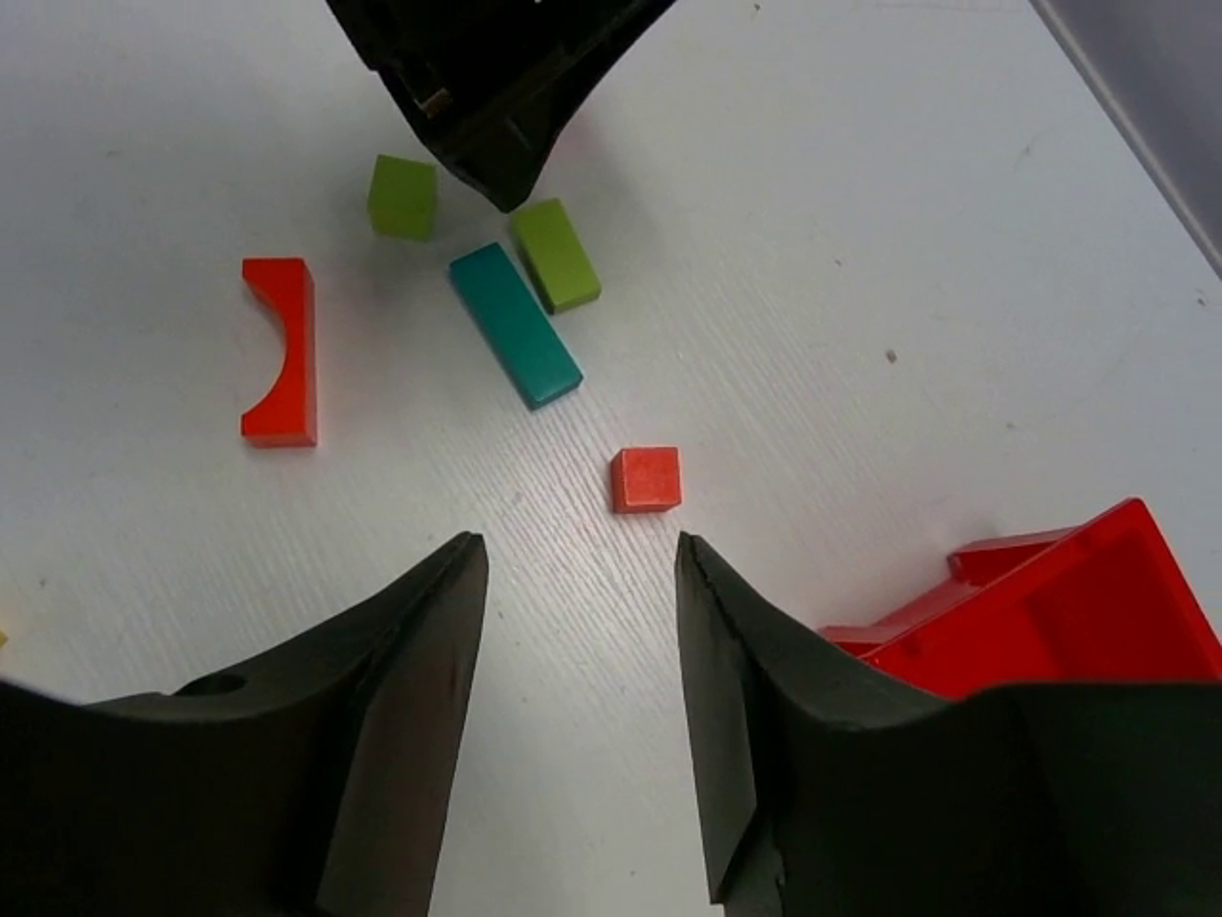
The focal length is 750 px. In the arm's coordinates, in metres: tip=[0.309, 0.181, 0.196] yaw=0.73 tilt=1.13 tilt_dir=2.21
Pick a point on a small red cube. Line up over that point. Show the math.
Small red cube: at (642, 469)
Going straight down, the gripper lands at: (515, 604)
Error right in the picture: about 0.049 m
Error up in the picture: about 0.057 m
Picture right, in the arm's axes = (cos(yaw), sin(yaw)) = (cos(0.73), sin(0.73)) = (0.745, 0.667)
Picture up, in the arm's axes = (-sin(yaw), cos(yaw)) = (-0.667, 0.745)
Move = error right * picture right + error up * picture up = 0.049 * (0.745, 0.667) + 0.057 * (-0.667, 0.745) = (-0.002, 0.075) m
Goal = tip + move = (0.309, 0.181) + (-0.002, 0.075) = (0.307, 0.256) m
Length of the move = sqrt((-0.002)^2 + 0.075^2) = 0.075 m
Lined up to begin with (within 0.02 m)? 0.075 >= 0.02, so no
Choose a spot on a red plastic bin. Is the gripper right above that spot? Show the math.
Red plastic bin: at (1093, 602)
Going straight down, the gripper lands at: (515, 604)
Error right in the picture: about 0.252 m
Error up in the picture: about 0.003 m
Picture right, in the arm's axes = (cos(yaw), sin(yaw)) = (cos(0.73), sin(0.73)) = (0.745, 0.667)
Picture up, in the arm's axes = (-sin(yaw), cos(yaw)) = (-0.667, 0.745)
Move = error right * picture right + error up * picture up = 0.252 * (0.745, 0.667) + 0.003 * (-0.667, 0.745) = (0.186, 0.170) m
Goal = tip + move = (0.309, 0.181) + (0.186, 0.170) = (0.495, 0.351) m
Length of the move = sqrt(0.186^2 + 0.170^2) = 0.252 m
Lined up (within 0.02 m)? 0.252 >= 0.02, so no
